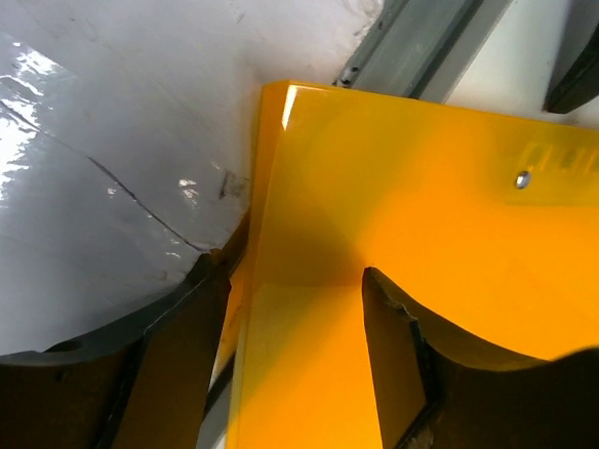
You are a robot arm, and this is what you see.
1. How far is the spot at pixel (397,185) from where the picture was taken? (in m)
0.141 m
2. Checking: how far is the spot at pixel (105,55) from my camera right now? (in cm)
10.3 cm
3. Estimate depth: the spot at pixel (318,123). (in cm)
12.0 cm
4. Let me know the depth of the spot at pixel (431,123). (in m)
0.138 m
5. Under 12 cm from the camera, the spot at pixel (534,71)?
No
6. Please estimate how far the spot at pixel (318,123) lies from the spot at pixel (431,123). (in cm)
4.4 cm
